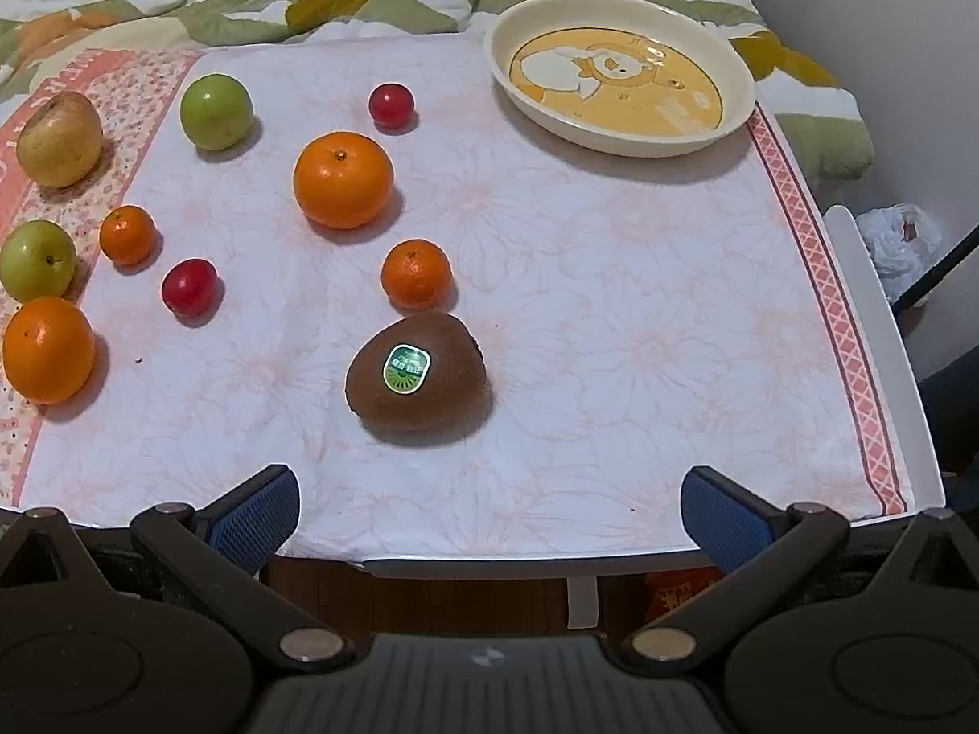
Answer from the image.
Given the plate at pixel (502, 64) and the kiwi at pixel (417, 382), the farther one from the lens is the plate.
